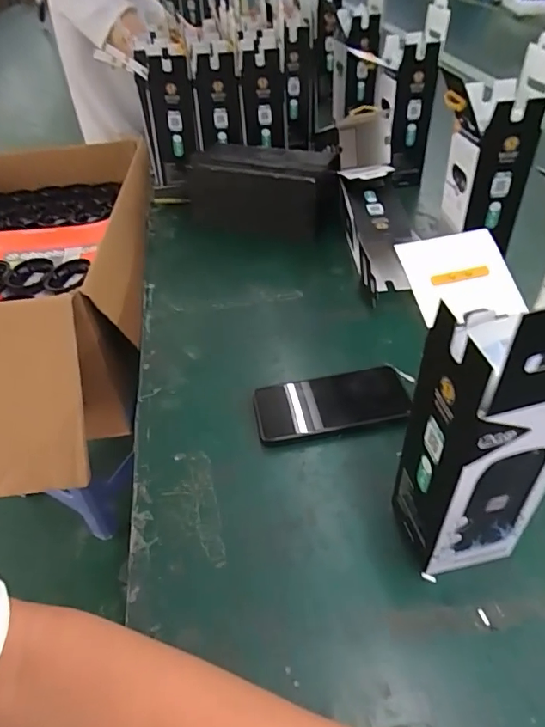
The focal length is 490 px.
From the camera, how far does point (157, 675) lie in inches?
11.05

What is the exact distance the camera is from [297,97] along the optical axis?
1018 millimetres

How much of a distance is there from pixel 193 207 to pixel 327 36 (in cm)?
68.1

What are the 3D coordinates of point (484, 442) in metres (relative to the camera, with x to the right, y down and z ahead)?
(0.123, 0.046, 0.283)

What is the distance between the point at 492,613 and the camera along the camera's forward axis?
0.38 metres

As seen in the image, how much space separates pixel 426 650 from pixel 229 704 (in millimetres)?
177

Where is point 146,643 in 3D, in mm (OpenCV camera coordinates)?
(-79, 175, 306)

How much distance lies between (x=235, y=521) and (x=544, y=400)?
0.28m

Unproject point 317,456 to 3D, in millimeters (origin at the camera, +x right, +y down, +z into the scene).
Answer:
(45, 94, 489)

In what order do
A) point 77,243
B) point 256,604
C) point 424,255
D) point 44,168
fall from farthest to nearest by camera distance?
1. point 44,168
2. point 77,243
3. point 256,604
4. point 424,255

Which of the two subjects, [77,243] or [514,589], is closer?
[514,589]

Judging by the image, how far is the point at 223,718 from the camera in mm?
257

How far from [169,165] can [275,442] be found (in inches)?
25.52

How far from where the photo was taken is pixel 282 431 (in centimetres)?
50.9

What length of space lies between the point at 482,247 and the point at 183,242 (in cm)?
57.4

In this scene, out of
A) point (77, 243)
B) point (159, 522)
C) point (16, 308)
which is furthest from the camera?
point (77, 243)

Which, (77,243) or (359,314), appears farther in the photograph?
(77,243)

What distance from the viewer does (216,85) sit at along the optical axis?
0.83 meters

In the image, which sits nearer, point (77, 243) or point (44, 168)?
point (77, 243)

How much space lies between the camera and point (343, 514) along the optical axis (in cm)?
44.4

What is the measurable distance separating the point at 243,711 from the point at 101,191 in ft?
4.28

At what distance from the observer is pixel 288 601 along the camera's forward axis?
0.40 m

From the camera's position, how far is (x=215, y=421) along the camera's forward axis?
0.53 m
